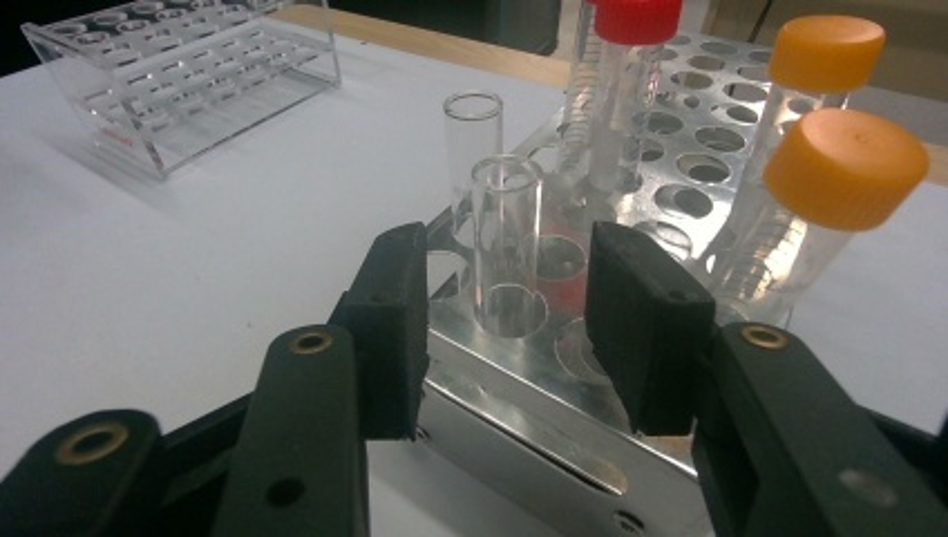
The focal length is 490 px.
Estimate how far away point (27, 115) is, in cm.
34.8
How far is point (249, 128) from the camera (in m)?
0.334
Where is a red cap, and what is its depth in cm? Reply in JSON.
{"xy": [640, 27], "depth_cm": 11.9}
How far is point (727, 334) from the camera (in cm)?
7.2
